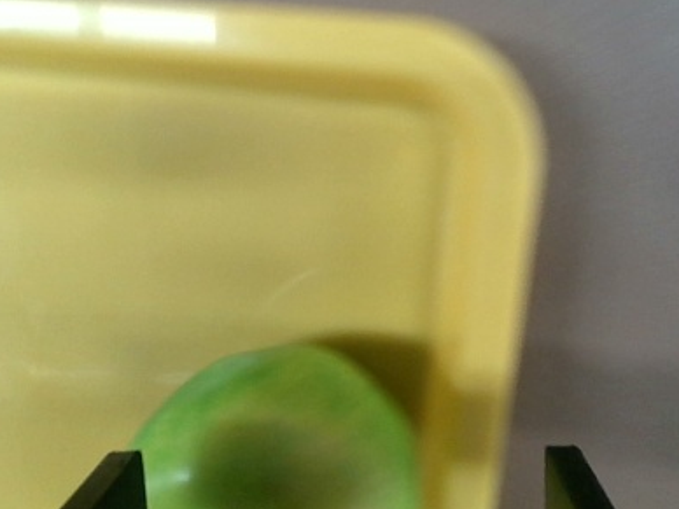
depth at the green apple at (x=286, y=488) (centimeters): 16.3
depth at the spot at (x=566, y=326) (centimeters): 20.1
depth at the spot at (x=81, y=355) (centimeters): 24.3
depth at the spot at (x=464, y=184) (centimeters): 18.2
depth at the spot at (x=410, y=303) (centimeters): 20.5
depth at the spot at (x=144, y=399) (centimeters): 24.1
